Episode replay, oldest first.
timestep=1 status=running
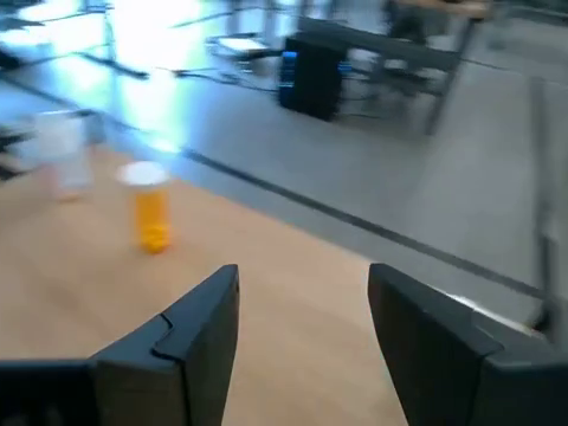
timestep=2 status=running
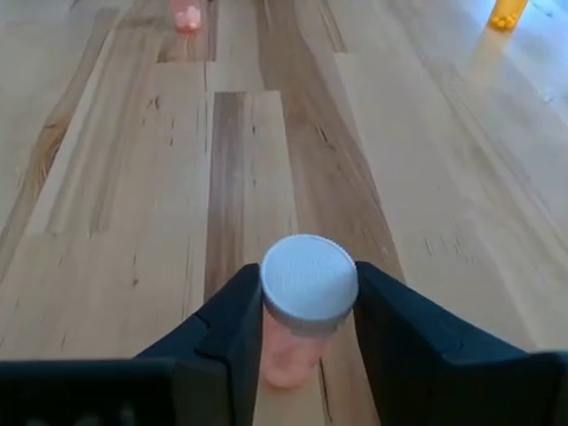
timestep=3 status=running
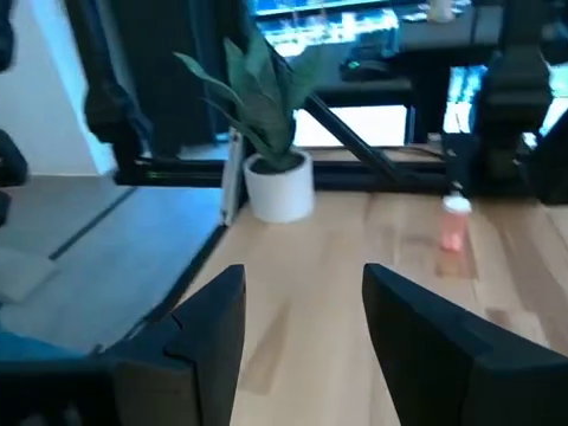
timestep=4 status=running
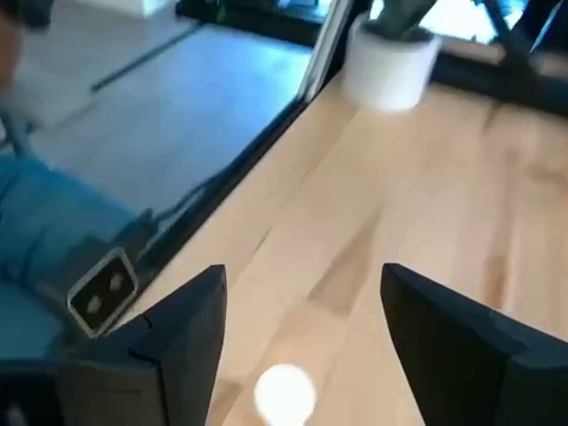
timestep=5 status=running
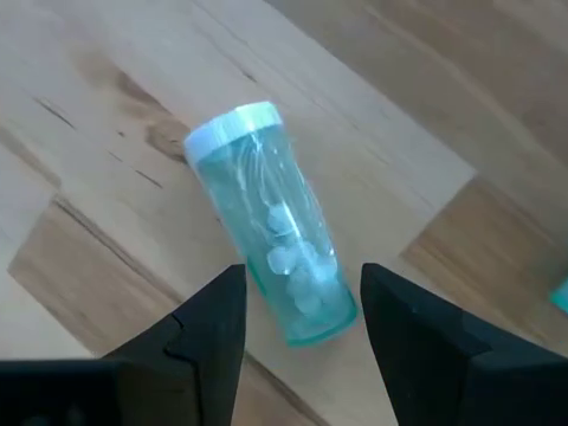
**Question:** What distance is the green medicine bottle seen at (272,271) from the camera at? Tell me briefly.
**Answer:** I'd estimate 107 mm.

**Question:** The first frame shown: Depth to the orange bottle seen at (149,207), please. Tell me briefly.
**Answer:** Depth: 242 mm.

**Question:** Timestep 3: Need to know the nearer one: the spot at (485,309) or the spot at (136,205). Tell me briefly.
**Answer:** Should be the spot at (485,309).

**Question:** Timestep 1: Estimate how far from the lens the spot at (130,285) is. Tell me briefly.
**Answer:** Looks like 237 mm.

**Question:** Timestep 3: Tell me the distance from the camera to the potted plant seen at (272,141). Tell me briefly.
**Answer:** Looks like 501 mm.

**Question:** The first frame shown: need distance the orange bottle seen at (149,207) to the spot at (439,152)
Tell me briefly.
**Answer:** Estimated: 2667 mm.

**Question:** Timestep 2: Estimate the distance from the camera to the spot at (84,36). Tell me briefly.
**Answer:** Approximately 296 mm.

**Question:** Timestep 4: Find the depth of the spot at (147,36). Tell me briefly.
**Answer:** 2419 mm or so.

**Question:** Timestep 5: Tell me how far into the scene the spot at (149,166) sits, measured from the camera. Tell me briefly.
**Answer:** Maybe 123 mm.

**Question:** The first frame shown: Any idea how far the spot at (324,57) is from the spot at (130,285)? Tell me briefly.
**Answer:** I'd say 2593 mm.

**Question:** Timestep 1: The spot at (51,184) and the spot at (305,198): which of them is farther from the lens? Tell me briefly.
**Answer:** The spot at (305,198).

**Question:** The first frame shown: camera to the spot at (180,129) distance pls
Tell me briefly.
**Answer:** I'd say 2422 mm.

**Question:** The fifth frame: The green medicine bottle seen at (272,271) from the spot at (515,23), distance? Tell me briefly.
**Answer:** About 91 mm, straight-line.

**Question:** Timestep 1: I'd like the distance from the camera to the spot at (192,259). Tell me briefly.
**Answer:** Looks like 261 mm.

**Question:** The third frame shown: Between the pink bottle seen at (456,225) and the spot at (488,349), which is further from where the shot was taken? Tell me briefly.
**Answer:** The pink bottle seen at (456,225), I'd say.

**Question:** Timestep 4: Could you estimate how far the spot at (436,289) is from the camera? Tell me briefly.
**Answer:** 88 mm, roughly.

